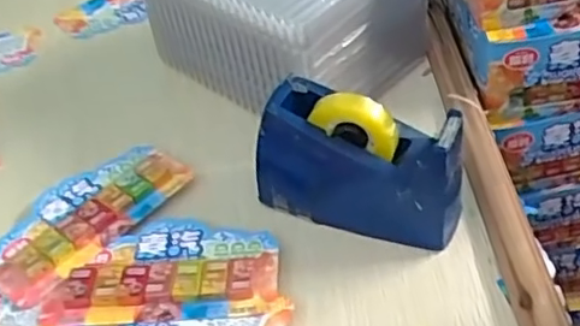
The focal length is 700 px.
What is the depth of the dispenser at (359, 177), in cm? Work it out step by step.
Edge pixels: (256, 142), (461, 185)
True size ≈ 14.0 cm
Size in pixels = √((461 - 256)² + (185 - 142)²) = 209 px
Distance from the camera = focal length · true size / size in pixels = 700 · 14.0 / 209 = 46.9 cm
